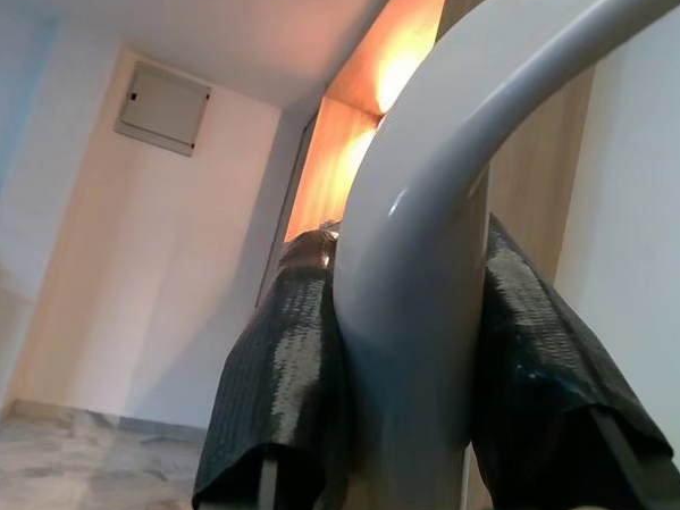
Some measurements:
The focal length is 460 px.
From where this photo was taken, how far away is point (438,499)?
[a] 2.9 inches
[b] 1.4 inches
a
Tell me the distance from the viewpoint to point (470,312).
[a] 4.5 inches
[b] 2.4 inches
b
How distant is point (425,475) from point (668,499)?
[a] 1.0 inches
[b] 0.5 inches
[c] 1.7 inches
c
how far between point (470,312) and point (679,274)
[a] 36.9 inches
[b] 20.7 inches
a
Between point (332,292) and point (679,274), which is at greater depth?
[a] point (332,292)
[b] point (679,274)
b
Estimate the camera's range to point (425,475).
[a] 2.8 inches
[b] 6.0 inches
a
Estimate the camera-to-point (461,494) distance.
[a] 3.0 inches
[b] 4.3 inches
a
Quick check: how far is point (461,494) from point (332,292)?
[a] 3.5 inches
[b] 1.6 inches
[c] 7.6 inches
b
